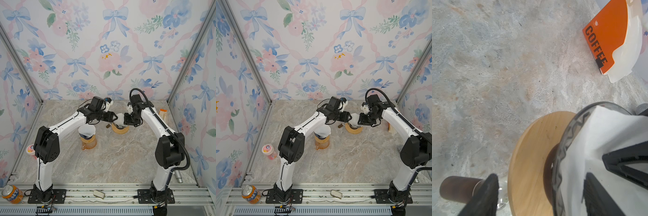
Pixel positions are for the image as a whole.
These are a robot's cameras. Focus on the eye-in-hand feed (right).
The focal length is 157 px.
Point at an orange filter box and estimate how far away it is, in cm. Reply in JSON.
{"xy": [609, 30], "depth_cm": 35.7}
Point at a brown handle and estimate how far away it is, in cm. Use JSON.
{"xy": [456, 189], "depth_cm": 15.9}
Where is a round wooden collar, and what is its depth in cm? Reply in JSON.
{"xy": [529, 166], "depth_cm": 13.9}
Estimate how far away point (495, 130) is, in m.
0.251
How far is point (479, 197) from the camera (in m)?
0.073
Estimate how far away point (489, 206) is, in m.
0.075
